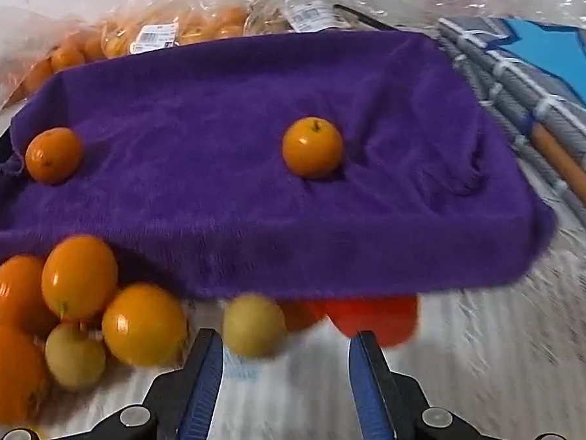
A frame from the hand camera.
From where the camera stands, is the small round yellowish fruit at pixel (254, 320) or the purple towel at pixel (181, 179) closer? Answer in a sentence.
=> Weighing the small round yellowish fruit at pixel (254, 320) against the purple towel at pixel (181, 179) for camera distance, the nearer is the small round yellowish fruit.
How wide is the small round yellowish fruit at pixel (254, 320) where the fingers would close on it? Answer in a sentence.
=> To grasp the small round yellowish fruit at pixel (254, 320), the gripper must open about 24 mm.
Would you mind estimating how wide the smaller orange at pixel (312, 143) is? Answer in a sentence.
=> For the smaller orange at pixel (312, 143), the width is 31 mm.
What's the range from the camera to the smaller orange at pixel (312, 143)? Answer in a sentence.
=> The z-distance from the camera to the smaller orange at pixel (312, 143) is 197 mm.
